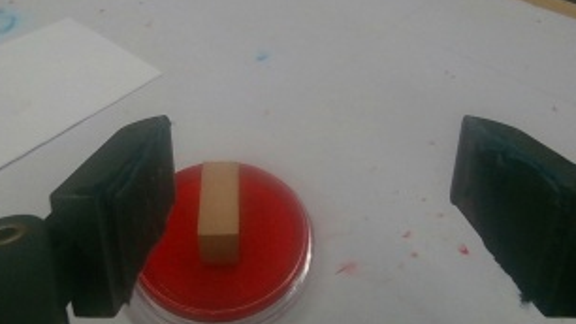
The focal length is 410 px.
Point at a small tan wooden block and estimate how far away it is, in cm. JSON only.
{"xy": [219, 200], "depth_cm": 15.7}
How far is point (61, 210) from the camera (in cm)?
6.5
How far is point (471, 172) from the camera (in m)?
0.092
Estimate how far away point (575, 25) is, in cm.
38.7
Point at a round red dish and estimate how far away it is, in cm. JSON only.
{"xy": [208, 300], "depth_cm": 15.2}
